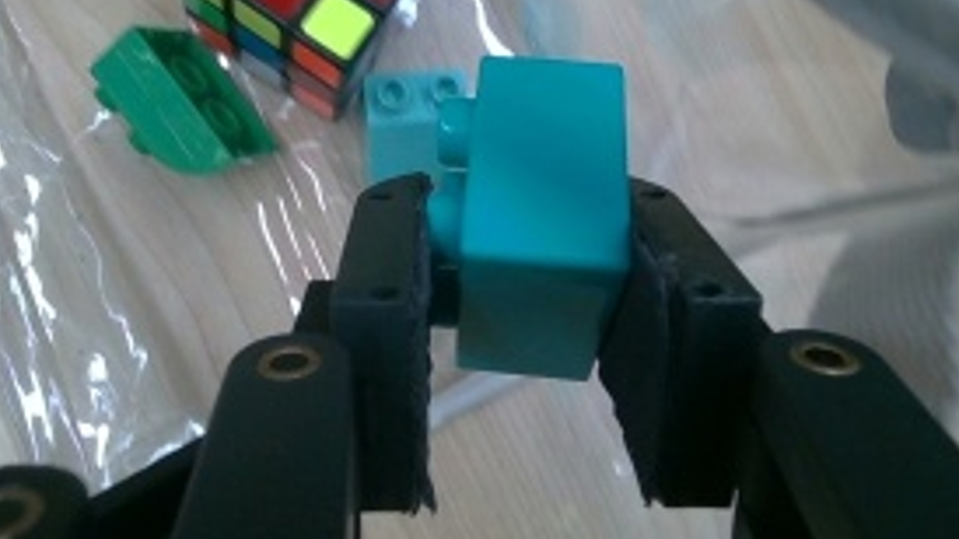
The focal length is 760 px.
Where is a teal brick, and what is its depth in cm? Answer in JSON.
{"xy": [544, 222], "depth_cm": 9.2}
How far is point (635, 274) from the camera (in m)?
0.086
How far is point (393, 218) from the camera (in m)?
0.091
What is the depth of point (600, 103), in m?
0.106
